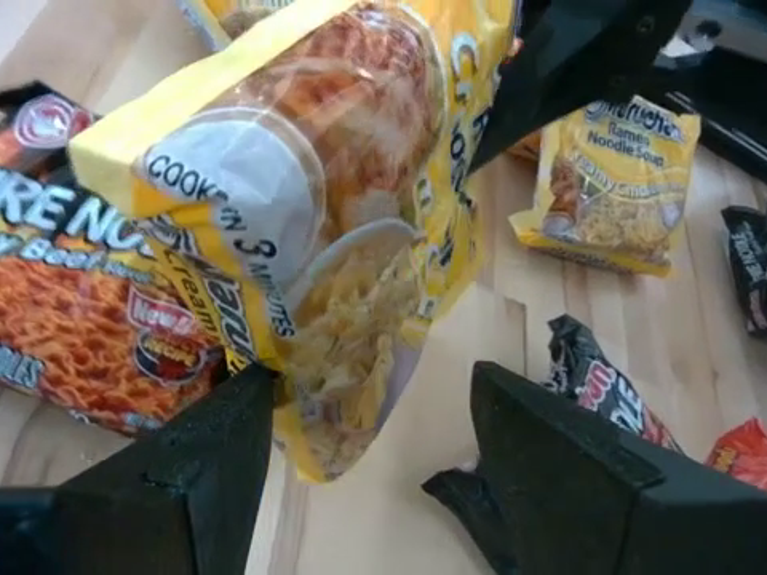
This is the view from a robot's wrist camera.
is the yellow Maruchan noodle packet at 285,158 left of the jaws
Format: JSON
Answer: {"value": true}
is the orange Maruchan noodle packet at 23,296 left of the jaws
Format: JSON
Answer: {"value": true}
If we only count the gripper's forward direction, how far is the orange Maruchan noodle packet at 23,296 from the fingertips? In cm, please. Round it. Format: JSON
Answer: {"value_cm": 6}
